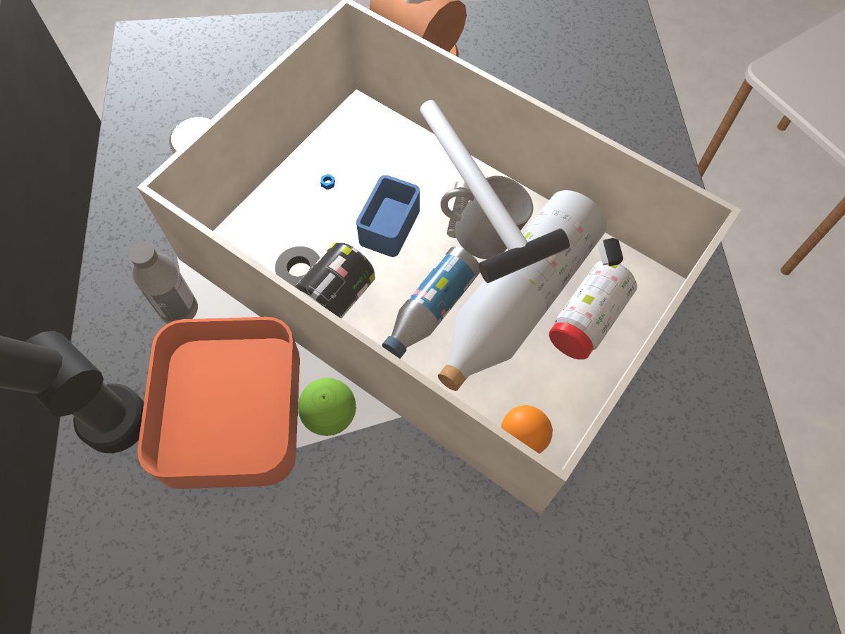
- Depth of the bin near <221, 403> from the viewer?
- 36.8 inches
- is the camera less than 20 inches away from the spot at <233, 144>
- no
- Tell me the distance from the viewpoint to the spot at <385, 265>.
- 40.3 inches
- Tell me how far into the scene the mug near <478, 224> sits, measured from the camera.
- 37.8 inches
